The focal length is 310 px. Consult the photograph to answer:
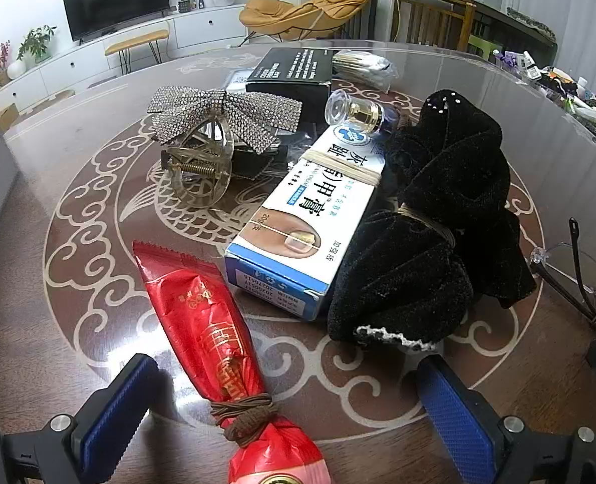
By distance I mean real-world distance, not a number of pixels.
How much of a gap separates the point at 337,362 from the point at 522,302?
10.3cm

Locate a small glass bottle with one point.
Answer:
(355, 113)

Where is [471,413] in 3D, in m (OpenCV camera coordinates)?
(0.047, 0.045, 0.064)

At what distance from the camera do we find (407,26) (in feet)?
6.075

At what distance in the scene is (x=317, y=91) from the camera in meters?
0.188

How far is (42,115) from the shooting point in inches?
12.02

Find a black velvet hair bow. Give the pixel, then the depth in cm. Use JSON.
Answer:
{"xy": [433, 223], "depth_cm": 10.3}

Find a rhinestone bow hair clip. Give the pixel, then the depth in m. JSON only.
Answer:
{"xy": [213, 133], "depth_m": 0.152}

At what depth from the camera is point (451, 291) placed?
3.62 inches

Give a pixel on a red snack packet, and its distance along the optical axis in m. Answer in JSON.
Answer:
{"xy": [238, 384], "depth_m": 0.088}

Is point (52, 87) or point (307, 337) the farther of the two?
point (52, 87)

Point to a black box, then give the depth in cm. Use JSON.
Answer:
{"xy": [293, 71], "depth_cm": 19.5}

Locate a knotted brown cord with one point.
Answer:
[245,416]

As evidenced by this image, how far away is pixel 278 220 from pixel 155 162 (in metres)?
0.124

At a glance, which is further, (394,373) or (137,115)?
(137,115)

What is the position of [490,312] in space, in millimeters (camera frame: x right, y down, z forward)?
(90, 31, 123)

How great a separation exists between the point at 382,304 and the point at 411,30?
2557 millimetres

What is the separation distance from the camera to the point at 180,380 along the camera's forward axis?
0.101 meters

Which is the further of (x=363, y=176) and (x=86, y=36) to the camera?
(x=86, y=36)

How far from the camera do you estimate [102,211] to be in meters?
0.161

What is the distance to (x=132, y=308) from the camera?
0.120 m

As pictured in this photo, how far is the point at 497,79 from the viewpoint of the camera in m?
0.463

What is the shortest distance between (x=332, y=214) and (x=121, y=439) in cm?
11.3
